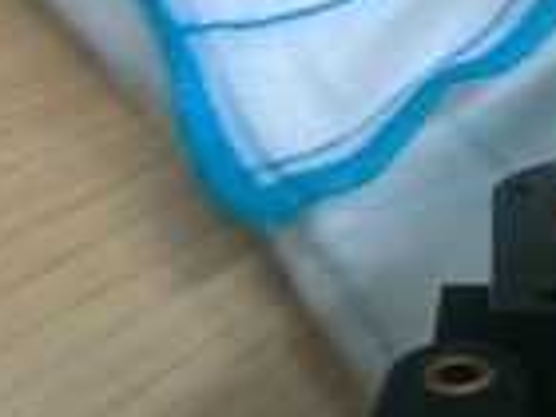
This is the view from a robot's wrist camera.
The cloth located at (319, 33) sits 18.0 centimeters from the camera.
The real-world distance between the cloth located at (319, 33) and point (327, 319) is approximately 6.0 centimeters.
Looking through the camera, point (57, 371) is about 15.9 centimeters away.
The estimated depth of point (89, 89) from the camera is 19.4 centimeters.
